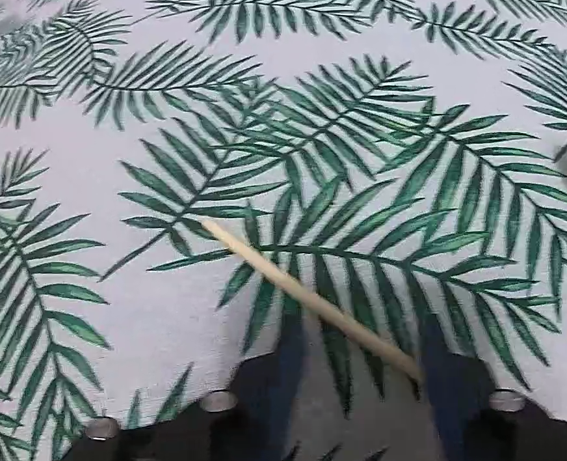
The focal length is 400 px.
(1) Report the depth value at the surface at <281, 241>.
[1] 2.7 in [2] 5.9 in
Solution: 2
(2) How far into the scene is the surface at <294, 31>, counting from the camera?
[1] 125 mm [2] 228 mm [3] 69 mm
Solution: 2
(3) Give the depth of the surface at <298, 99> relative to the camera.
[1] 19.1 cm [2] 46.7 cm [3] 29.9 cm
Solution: 1
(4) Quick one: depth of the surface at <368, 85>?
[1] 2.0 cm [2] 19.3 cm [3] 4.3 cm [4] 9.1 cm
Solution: 2
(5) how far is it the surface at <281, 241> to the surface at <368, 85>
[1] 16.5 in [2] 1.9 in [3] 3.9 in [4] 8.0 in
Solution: 3
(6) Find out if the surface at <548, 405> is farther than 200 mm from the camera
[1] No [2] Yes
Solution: 1
